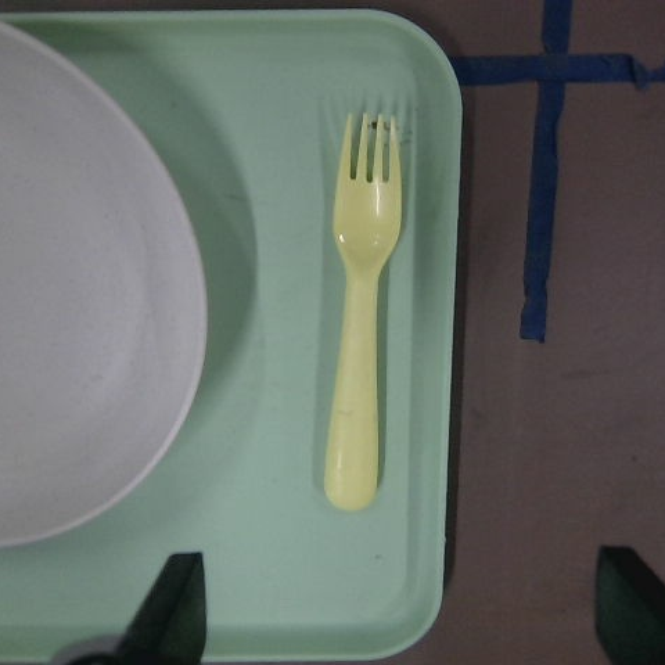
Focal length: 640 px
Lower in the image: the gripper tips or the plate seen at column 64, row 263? the gripper tips
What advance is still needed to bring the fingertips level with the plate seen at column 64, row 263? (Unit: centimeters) 9.2 centimeters
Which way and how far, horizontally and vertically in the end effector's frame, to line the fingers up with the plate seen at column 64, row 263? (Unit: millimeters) 122 millimeters left, then 76 millimeters up
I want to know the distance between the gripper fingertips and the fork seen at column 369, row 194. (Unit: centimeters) 13.4 centimeters
